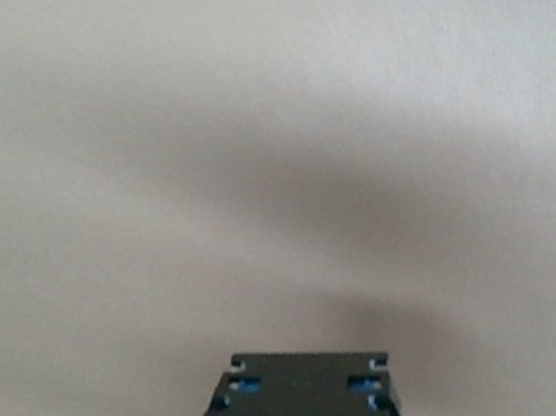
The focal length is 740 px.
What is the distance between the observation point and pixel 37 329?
0.912 feet

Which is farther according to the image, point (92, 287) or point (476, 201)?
point (92, 287)

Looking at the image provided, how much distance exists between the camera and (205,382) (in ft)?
0.882

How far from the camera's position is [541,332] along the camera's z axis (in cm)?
24.4

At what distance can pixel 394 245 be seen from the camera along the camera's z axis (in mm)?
250

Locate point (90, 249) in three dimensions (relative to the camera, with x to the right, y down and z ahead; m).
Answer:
(-0.065, 0.015, 0.270)

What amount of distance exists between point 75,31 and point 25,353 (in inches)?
4.62

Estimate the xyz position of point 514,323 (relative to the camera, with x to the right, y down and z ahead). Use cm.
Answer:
(8.1, 4.0, 24.5)

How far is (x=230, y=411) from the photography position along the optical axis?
0.140 m

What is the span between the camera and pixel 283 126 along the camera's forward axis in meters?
0.252

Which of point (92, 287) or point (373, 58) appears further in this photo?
point (92, 287)

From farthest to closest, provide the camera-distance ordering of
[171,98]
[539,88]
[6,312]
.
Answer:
[6,312] > [171,98] > [539,88]

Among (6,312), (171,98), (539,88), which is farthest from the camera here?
(6,312)

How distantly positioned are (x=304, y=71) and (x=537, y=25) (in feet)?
0.255

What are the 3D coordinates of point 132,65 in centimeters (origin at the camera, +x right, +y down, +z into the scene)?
(-4.9, -4.8, 25.9)

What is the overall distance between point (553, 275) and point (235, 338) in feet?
0.367

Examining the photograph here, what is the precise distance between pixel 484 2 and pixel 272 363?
14.2 cm

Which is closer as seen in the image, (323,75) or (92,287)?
(323,75)

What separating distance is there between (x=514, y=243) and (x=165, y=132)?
4.92 inches

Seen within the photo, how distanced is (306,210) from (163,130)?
0.056m

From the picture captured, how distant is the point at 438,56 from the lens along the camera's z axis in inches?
9.41

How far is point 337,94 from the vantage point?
24.7cm

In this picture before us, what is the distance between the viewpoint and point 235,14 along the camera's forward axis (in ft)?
0.820
